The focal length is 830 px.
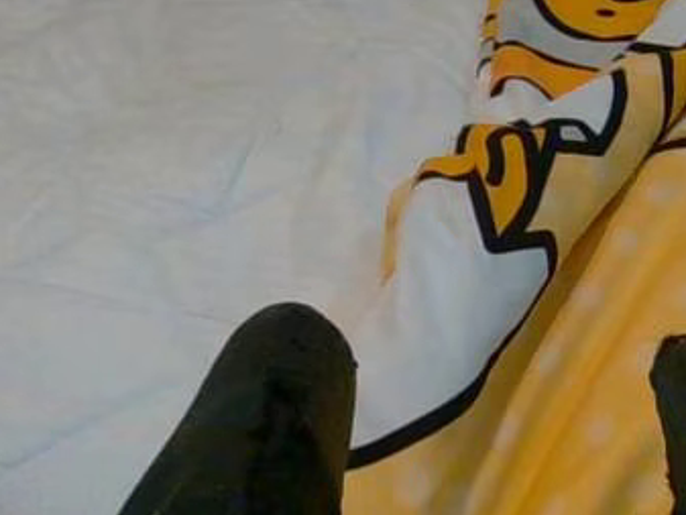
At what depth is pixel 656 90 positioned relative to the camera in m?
0.32

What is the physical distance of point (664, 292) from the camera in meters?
0.26

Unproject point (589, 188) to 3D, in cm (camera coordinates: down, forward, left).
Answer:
(-2.5, 28.8, -8.8)

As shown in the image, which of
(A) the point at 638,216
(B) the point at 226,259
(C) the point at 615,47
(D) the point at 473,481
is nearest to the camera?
(D) the point at 473,481

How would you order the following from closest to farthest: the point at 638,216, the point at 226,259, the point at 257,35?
the point at 638,216, the point at 226,259, the point at 257,35

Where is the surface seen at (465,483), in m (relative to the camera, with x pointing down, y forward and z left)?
(0.067, 0.239, -0.036)

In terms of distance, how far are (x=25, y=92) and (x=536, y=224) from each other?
1.309 feet

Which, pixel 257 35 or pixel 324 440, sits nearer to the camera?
pixel 324 440

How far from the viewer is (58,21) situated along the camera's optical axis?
0.65m

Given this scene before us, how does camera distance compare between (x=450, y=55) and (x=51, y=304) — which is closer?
(x=51, y=304)

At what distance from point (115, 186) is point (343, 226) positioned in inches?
5.41

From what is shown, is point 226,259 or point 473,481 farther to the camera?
point 226,259

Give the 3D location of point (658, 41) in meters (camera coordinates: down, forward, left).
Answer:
(-0.096, 0.356, -0.140)

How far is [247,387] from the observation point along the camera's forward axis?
80 millimetres

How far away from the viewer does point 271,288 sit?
34.8 centimetres

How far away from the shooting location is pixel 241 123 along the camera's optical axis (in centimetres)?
46.6

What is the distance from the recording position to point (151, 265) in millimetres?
379

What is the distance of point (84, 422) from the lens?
1.041 feet

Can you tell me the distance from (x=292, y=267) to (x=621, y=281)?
0.465 feet

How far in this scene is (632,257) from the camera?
0.28 meters

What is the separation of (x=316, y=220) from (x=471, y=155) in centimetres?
10.2

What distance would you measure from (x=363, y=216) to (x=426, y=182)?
81 millimetres

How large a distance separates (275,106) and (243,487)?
422 mm
